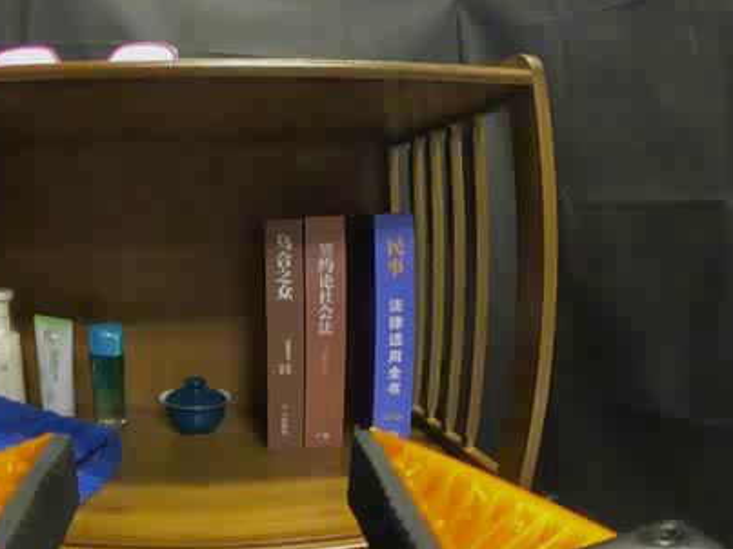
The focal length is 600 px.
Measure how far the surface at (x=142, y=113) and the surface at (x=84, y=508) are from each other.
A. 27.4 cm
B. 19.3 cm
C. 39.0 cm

C. 39.0 cm

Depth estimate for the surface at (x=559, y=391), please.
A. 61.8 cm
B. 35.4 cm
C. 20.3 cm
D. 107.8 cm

D. 107.8 cm

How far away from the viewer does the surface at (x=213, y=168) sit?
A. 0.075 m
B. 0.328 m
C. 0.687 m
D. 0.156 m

C. 0.687 m

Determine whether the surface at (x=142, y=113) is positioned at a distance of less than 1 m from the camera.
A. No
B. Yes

B. Yes

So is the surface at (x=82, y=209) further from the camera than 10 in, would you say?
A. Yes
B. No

A. Yes

